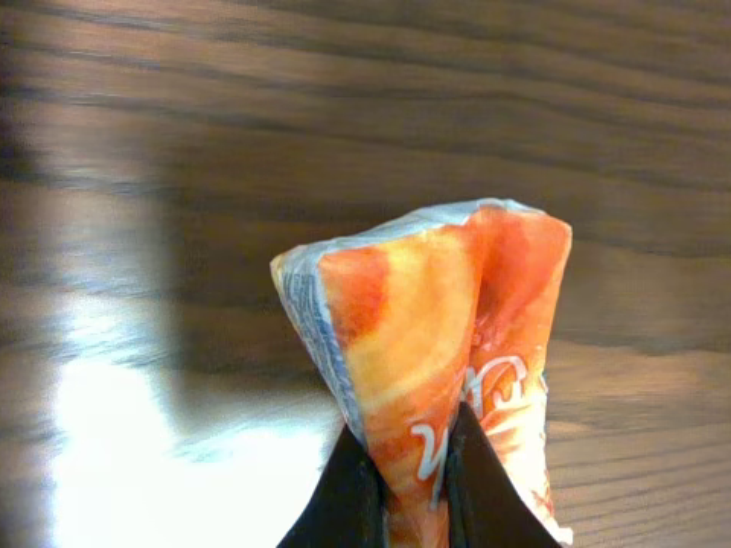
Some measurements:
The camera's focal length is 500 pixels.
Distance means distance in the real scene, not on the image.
Operator: What is the distance between the spot at (204, 86) and the spot at (609, 361), measured point to point? Reply in plain English.
Robot: The spot at (204, 86) and the spot at (609, 361) sit about 4.3 in from each other.
Operator: Find the distance between the spot at (658, 518) and the camera. Reply in plain English.
Robot: The camera is separated from the spot at (658, 518) by 5.2 in.
Operator: depth from camera for the spot at (609, 361)
Reply in plain English.
Robot: The estimated depth of the spot at (609, 361) from the camera is 4.7 in.
